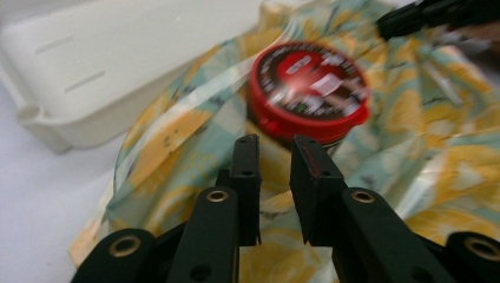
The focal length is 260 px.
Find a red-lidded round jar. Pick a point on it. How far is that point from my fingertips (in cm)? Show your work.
Where the fingertips would meet: at (271, 158), depth: about 11.4 cm
Red-lidded round jar: at (309, 89), depth: about 12.9 cm
Forward = object depth - fingertip depth = 12.9 - 11.4 = 1.5 cm
Right of the fingertips: about 2.0 cm
Down from the fingertips: about -3.4 cm
Distance = sqrt(forward^2 + right^2 + down^2) = sqrt(1.5^2 + 2.0^2 + (-3.4)^2) = 4.2 cm
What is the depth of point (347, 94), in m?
0.129
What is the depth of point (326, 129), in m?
0.121
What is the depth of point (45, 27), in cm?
24.8
